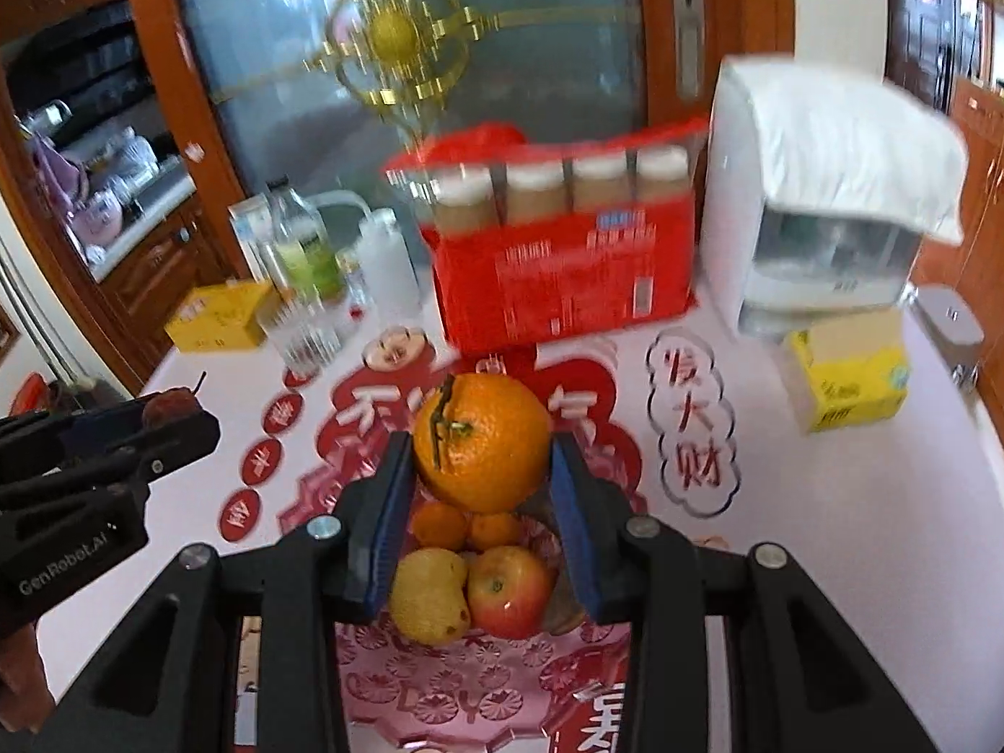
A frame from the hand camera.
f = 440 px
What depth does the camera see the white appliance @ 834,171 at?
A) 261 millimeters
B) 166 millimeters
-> A)
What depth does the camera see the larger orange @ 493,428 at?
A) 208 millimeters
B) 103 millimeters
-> B)
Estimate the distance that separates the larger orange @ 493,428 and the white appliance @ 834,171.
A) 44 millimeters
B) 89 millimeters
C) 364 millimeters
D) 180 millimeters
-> C)
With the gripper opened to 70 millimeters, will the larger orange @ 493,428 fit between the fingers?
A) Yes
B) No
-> A)
